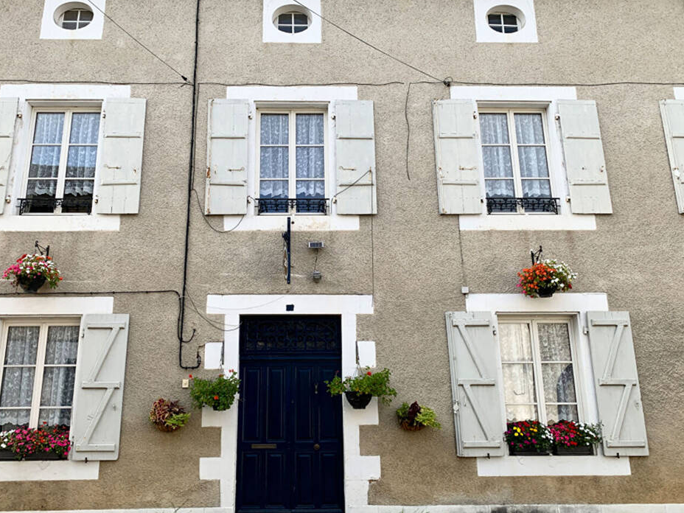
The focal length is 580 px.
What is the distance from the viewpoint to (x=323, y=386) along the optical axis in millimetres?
6578

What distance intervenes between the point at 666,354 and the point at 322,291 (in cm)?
396

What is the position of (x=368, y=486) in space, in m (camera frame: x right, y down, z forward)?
(0.28, 2.45, 6.18)

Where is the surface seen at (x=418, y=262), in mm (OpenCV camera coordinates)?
(886, 65, 6795)

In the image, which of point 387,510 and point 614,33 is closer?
point 387,510

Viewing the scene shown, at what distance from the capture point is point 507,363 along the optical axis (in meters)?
6.68

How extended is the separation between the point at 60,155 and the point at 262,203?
257 cm

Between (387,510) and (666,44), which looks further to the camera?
(666,44)

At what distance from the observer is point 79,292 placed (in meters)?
6.52

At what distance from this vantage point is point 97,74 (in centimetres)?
721

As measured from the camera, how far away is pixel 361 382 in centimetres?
612

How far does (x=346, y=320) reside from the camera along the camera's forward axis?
6.59 m

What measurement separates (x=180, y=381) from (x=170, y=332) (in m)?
0.56

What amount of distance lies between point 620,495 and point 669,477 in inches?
22.9

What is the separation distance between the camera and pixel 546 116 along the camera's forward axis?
24.7 feet

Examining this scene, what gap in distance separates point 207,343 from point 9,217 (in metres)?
2.77

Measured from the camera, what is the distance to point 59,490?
5996mm

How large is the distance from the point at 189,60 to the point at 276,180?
1.91m

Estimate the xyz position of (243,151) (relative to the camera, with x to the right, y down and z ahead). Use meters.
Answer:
(-1.19, -1.27, 7.01)

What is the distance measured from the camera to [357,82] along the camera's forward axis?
7.36 m

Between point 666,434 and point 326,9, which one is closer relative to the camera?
point 666,434
